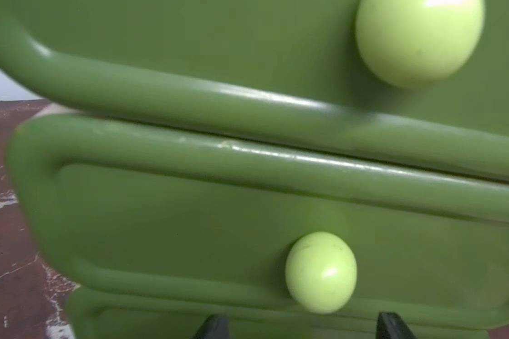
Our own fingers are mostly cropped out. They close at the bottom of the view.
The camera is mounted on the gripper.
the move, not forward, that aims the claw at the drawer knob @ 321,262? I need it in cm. right by 0.6, up by 1.9
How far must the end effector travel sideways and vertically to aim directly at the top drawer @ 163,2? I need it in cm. left by 2.9, up by 8.5
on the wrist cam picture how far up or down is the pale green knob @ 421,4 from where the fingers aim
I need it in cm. up by 8.5
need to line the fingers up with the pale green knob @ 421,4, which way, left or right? right
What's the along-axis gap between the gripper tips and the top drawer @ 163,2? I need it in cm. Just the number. 0.8
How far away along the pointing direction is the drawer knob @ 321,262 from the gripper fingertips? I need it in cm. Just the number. 0.6
